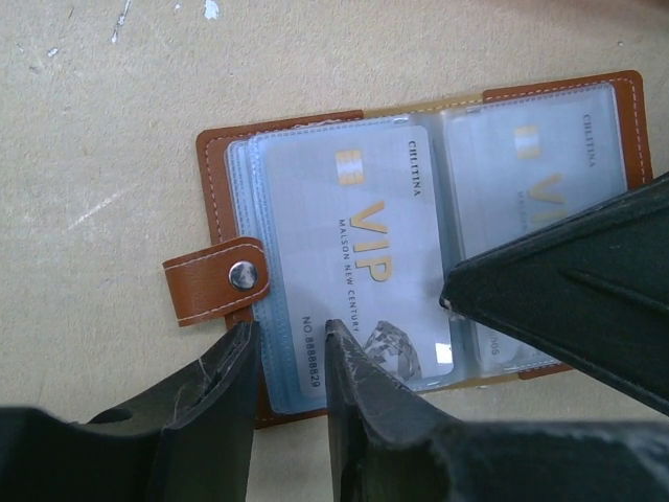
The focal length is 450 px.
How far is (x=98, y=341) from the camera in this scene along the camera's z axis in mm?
147

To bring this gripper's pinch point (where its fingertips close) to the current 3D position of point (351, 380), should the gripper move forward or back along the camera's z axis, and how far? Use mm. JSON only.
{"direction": "back", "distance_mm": 56}

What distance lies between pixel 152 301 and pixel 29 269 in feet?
0.13

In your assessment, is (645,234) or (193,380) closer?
(193,380)

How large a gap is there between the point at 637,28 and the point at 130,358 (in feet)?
0.73

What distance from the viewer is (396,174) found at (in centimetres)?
15.6

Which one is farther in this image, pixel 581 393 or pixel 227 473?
pixel 581 393

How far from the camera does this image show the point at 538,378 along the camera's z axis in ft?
0.58

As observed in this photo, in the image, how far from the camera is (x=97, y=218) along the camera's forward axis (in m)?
0.15

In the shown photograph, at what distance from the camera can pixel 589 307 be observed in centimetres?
12.3

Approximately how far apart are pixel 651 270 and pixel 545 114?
73 mm

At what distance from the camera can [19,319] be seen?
0.14 m

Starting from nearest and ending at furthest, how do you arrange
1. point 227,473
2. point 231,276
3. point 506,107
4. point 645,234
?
point 227,473
point 645,234
point 231,276
point 506,107

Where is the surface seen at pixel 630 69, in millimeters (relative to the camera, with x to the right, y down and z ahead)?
(113, -69, 175)

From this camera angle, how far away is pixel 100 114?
0.474 feet

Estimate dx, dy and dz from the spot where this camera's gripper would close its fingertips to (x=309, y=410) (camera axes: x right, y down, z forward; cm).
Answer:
(0.6, 2.8, 0.6)

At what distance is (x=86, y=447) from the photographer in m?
0.04

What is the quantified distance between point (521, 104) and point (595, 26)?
0.04m

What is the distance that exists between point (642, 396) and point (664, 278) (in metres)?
0.03

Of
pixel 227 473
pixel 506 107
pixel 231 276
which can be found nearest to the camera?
pixel 227 473

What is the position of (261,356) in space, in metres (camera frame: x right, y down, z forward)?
(-0.025, 0.035, 0.150)

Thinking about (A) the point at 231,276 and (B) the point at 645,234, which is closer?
(B) the point at 645,234

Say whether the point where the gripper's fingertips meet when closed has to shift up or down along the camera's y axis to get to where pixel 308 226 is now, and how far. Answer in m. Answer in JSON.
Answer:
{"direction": "up", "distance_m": 0.035}

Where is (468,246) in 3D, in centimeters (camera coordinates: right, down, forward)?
(4.6, -0.2, 15.8)

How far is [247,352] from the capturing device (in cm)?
11.2

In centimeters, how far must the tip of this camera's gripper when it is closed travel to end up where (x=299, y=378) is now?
1.8

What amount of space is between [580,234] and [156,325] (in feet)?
0.44
